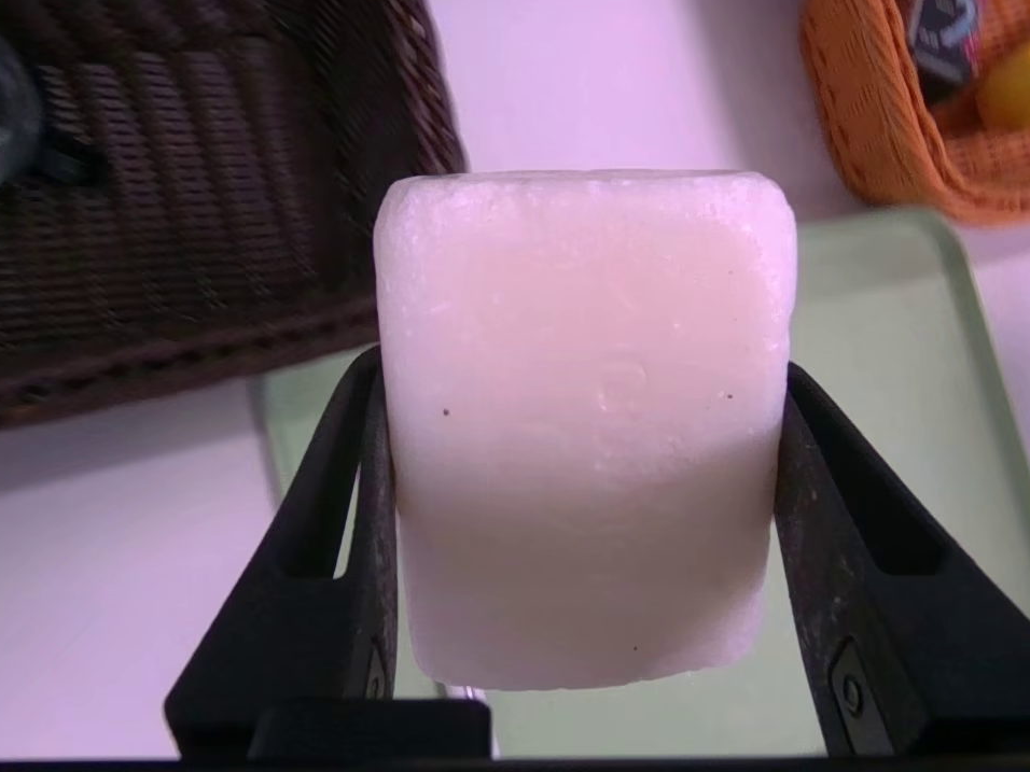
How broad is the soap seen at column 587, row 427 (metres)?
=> Close to 0.06m.
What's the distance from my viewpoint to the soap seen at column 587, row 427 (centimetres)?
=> I'd say 11cm.
